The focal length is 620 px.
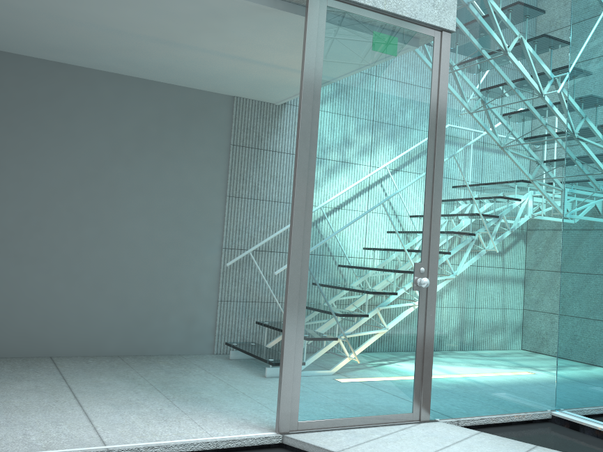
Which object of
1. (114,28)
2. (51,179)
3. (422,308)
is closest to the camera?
(422,308)

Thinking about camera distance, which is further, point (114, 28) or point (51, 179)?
point (51, 179)

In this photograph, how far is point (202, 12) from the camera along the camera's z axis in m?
3.13

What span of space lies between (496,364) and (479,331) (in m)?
0.23

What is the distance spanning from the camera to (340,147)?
2.96 m

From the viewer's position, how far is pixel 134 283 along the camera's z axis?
14.6ft

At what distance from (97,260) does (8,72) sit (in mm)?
1386

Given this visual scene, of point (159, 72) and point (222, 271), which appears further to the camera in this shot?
point (222, 271)

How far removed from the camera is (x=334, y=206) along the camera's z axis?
2.94 m

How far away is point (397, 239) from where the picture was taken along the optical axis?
3.11 metres

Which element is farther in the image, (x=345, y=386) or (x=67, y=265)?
(x=67, y=265)

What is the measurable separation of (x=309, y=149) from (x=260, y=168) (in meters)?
2.07

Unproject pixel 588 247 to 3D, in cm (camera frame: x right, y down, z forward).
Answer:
(163, 12, 351)

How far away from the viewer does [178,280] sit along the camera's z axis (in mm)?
4608

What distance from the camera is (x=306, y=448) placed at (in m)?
2.68

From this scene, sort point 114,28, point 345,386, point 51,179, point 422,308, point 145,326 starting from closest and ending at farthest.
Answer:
point 345,386, point 422,308, point 114,28, point 51,179, point 145,326

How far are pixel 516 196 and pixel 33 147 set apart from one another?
3.11 metres

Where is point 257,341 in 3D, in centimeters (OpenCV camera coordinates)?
(-35, 91, 490)

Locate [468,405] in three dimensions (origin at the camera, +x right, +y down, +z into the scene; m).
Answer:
(0.89, 0.96, 3.31)

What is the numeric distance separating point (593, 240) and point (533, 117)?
0.78 m

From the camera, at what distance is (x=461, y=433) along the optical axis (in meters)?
3.00

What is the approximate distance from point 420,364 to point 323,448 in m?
0.78

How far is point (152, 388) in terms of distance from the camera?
3.48 metres
